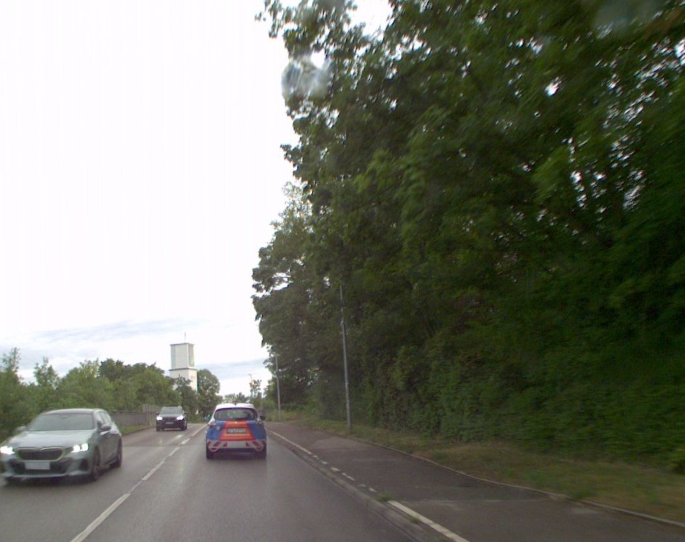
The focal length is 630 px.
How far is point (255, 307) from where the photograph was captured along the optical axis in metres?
41.1

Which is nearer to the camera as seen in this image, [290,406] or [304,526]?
[304,526]

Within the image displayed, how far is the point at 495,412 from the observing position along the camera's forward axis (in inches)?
610

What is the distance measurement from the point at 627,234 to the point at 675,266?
3.30 feet

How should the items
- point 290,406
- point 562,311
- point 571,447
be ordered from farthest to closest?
point 290,406, point 562,311, point 571,447

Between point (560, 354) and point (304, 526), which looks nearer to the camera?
point (304, 526)

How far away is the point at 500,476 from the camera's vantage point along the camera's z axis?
11093 mm

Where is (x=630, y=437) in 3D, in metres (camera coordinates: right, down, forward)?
(4.51, 2.72, 10.97)

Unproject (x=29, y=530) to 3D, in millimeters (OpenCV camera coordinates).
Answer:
(-3848, 3099, 6793)

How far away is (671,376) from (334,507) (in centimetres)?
530

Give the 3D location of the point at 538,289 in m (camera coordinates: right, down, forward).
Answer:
(4.60, 0.59, 16.91)

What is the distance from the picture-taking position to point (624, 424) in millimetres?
10973

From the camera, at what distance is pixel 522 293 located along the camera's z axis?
15.3 meters

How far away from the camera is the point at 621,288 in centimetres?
1134

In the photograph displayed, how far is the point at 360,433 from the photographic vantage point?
22.4 m

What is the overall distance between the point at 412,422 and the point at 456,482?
1107cm

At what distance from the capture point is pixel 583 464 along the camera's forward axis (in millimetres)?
11238

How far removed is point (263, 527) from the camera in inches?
286

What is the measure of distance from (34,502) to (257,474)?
203 inches

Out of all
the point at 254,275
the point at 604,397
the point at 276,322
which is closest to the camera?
the point at 604,397

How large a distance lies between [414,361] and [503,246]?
4701 millimetres

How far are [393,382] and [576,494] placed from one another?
48.3ft

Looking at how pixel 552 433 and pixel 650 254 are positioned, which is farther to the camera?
pixel 650 254
